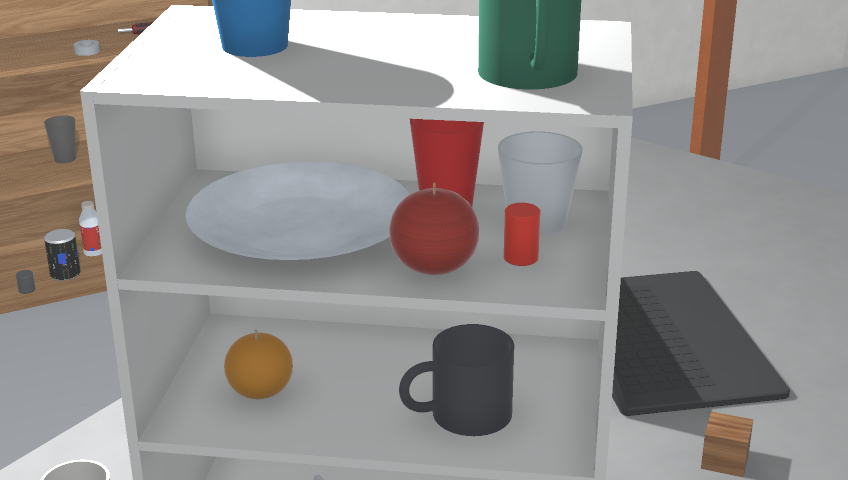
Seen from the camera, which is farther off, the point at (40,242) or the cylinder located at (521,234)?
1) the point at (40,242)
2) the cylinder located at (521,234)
1)

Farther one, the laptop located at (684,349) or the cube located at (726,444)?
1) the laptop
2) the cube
1)

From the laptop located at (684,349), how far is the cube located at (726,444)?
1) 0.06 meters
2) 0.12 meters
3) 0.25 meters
3)

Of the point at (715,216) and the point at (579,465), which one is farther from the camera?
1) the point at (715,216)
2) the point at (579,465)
1)

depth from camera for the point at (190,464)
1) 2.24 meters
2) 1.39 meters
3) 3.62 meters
2)

